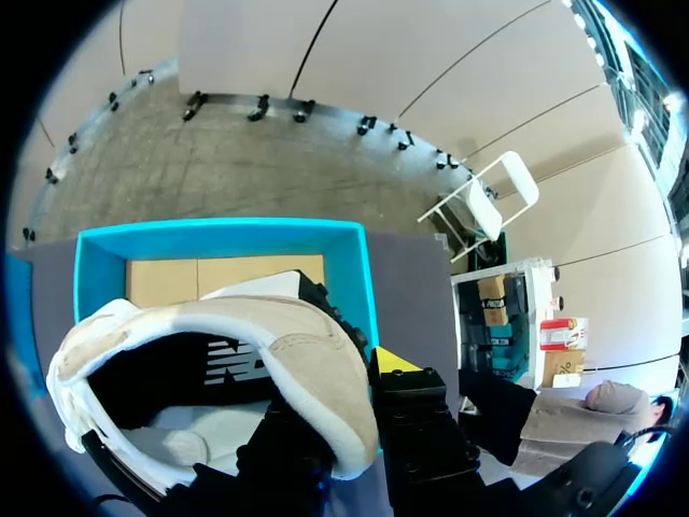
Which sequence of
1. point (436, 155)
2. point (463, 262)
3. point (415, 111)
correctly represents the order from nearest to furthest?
point (415, 111) < point (463, 262) < point (436, 155)

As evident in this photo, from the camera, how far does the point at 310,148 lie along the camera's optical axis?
131.6 cm

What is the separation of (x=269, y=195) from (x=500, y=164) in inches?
78.66

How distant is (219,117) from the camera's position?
3.432 feet

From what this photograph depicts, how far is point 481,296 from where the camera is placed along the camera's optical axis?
3.983 ft

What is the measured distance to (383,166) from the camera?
1.565m

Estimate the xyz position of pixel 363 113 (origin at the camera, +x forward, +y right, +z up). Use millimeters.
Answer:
(1452, 29, 1154)

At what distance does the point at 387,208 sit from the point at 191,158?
4.306 feet

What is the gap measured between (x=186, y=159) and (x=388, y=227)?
53.35 inches

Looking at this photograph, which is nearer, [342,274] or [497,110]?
[342,274]

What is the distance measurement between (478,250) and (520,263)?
73.6cm

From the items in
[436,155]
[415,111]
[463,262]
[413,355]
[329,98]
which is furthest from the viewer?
[436,155]

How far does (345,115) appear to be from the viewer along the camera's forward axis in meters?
1.511

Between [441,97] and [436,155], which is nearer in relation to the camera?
[441,97]

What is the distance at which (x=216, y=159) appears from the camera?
3.339ft

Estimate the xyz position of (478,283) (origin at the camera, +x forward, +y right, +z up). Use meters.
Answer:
(1.241, 0.722, -0.114)

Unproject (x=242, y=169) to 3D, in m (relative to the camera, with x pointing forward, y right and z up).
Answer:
(1.086, -0.664, 0.542)

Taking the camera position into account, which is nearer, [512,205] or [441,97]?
[441,97]

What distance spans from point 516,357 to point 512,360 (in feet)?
0.160

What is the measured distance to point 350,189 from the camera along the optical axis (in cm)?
138.7

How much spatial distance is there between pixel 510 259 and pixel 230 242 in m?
2.035

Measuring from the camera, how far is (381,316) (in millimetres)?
428

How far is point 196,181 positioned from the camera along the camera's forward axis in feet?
3.102
